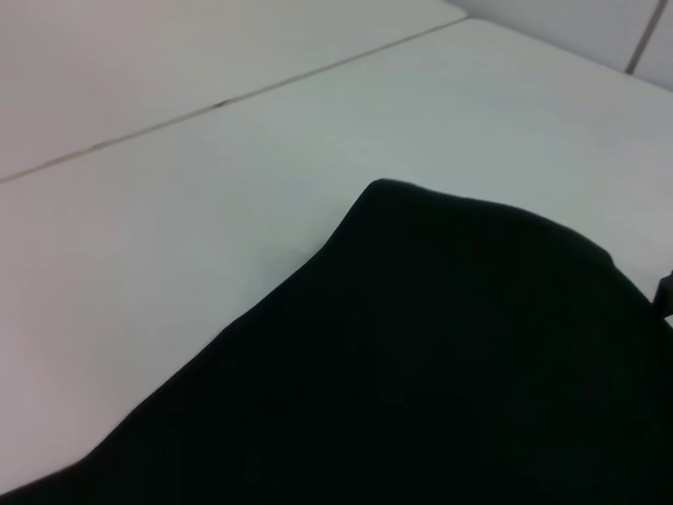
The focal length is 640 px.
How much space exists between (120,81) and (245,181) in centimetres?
14.8

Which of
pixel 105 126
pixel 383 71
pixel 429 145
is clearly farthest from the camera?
pixel 383 71

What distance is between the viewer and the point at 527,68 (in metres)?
0.695

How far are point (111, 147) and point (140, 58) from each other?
0.143 metres

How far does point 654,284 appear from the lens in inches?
15.94

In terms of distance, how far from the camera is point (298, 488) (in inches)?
9.36

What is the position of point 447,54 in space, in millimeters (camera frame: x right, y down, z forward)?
(125, -215, 682)

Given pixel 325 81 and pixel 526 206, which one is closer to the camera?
pixel 526 206

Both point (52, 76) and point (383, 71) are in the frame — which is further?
point (383, 71)

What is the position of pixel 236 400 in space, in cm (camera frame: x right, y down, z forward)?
(-3.8, 5.9, 26.4)

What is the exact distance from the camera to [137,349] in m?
0.278

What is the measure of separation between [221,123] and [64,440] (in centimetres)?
27.4

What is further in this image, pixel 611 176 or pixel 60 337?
pixel 611 176

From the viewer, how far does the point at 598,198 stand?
484 millimetres

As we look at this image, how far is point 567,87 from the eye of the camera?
2.211ft

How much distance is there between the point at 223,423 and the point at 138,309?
76mm

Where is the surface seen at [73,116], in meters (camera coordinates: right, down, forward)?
(-0.167, -0.092, 0.423)

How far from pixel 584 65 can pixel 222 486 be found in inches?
26.98

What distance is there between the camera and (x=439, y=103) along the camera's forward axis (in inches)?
22.50

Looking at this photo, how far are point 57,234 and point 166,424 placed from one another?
132mm

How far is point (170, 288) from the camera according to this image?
312 mm

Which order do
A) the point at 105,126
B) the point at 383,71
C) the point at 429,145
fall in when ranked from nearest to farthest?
the point at 105,126 → the point at 429,145 → the point at 383,71

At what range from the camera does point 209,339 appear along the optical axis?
0.291m
